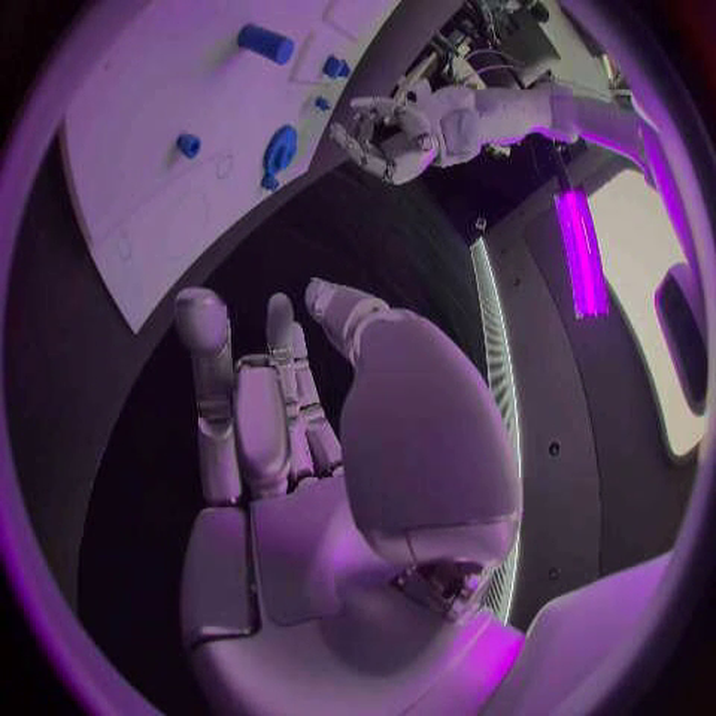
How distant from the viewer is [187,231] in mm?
152

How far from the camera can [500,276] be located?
90.65 inches

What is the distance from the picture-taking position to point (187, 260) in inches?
7.01

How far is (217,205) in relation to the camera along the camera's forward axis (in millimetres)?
175

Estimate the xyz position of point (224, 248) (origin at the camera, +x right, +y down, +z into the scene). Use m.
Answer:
(-0.208, -0.142, 0.268)

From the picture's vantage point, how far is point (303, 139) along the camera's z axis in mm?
252

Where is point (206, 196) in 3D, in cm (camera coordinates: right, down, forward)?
(-15.1, -13.4, 14.9)

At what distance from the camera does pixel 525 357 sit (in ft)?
5.427

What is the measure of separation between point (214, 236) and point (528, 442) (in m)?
2.208

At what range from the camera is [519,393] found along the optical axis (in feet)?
5.246

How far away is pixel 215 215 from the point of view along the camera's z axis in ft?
0.604

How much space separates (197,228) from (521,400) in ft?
7.704

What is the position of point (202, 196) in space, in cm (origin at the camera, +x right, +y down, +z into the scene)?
(-15.1, -12.9, 14.2)

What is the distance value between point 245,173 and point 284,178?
13.2cm

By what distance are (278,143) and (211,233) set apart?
12.5 centimetres

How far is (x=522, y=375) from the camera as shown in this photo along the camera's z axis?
5.352 feet
